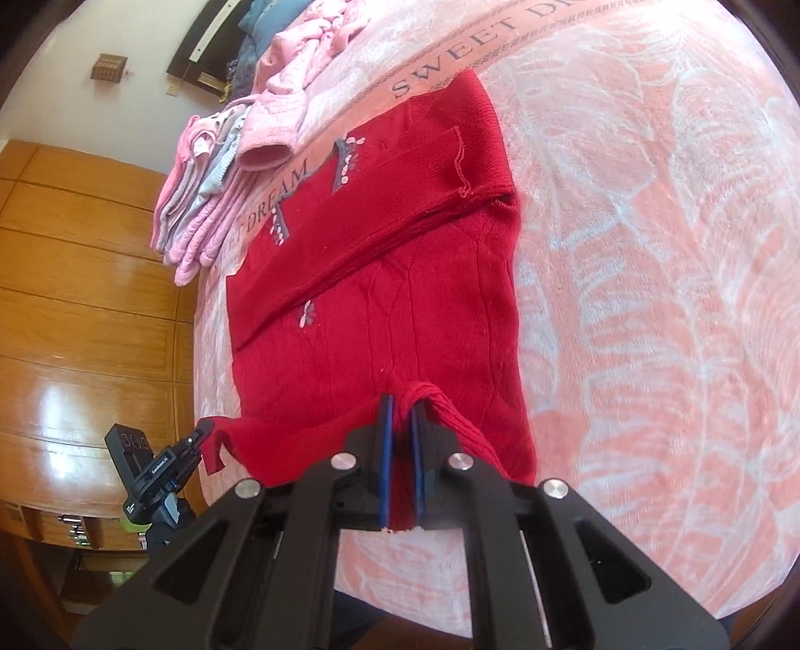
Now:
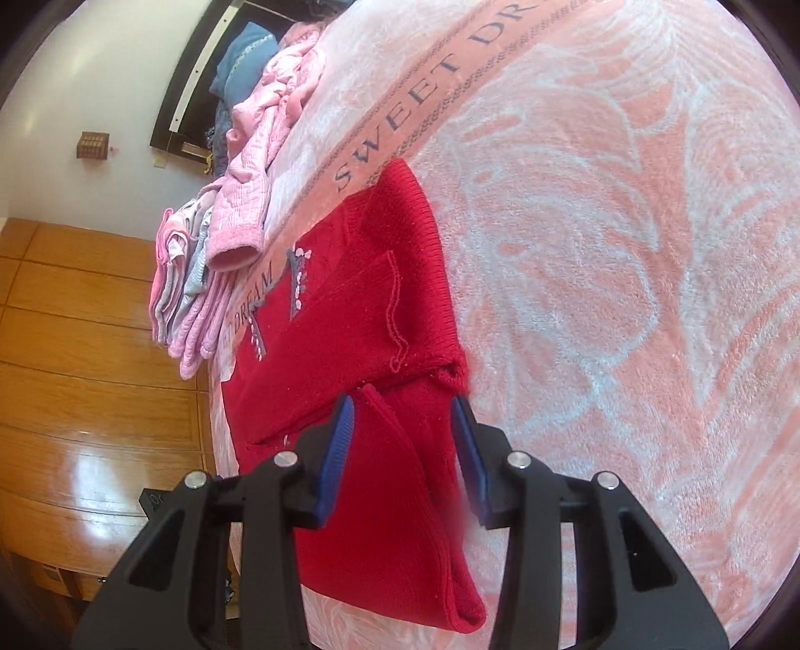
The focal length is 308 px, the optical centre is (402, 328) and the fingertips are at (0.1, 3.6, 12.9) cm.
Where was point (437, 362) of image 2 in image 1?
[500, 190]
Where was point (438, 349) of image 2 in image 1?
[501, 181]
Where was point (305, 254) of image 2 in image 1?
[357, 141]
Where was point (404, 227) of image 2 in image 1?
[472, 110]
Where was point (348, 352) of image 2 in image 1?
[409, 196]
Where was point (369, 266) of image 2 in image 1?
[436, 136]
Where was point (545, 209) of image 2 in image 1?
[579, 113]
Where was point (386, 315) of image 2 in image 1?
[454, 164]
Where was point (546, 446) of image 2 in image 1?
[587, 251]
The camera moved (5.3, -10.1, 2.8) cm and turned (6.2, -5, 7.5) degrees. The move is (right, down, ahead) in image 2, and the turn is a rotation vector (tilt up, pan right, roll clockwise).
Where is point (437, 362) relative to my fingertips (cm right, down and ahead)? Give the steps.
Match in image 1: (500, 190)
Lens distortion: too large to triangulate
Depth: about 16.3 cm
Right of the camera = (x - centre x) * depth / focal length = (437 - 402) * 16.3 / 308 = 1.9 cm
Down from the camera = (y - centre y) * depth / focal length = (362 - 328) * 16.3 / 308 = 1.8 cm
From the fingertips = (right, down, depth) - fingertips = (1.9, 1.8, 16.3) - (0.1, 3.6, 12.9) = (1.8, -1.8, 3.4) cm
Between the fingers? no
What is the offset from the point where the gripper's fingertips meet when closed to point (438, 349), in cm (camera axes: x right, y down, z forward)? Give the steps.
Match in image 1: (501, 181)
Lens distortion: too large to triangulate
Depth: about 16.4 cm
Right of the camera = (x - centre x) * depth / focal length = (438 - 402) * 16.4 / 308 = 1.9 cm
Down from the camera = (y - centre y) * depth / focal length = (349 - 328) * 16.4 / 308 = 1.1 cm
From the fingertips = (right, down, depth) - fingertips = (1.9, 1.1, 16.4) - (0.1, 3.6, 12.9) = (1.8, -2.5, 3.5) cm
Between the fingers? no
